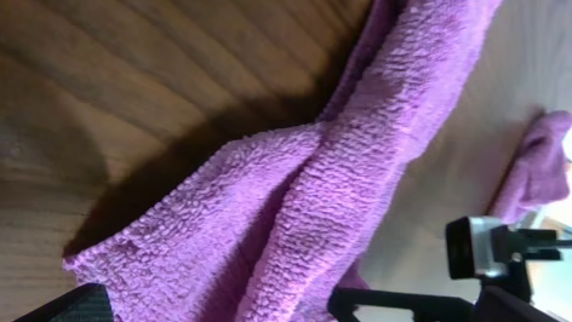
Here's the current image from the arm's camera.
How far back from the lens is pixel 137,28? 11 centimeters.
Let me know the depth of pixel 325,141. 15 centimeters.
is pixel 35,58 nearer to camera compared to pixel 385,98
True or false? True.
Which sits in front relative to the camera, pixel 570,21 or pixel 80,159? Pixel 80,159.
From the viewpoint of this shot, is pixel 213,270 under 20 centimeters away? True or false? True.
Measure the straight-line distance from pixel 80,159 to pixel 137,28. 4 centimeters.
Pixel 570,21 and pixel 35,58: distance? 52 centimeters.
